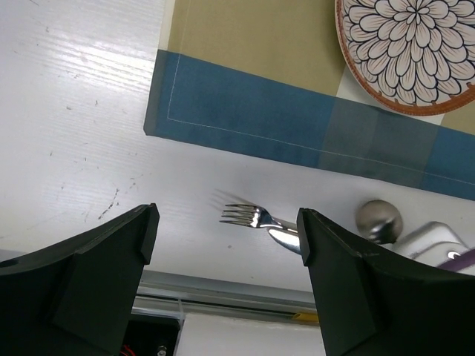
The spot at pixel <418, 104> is 1.1in above the work surface.
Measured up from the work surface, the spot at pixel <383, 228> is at 0.7in.
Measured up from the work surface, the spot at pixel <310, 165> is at 0.0in.
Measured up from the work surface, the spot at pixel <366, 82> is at 1.2in.
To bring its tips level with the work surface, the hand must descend 6.6in.
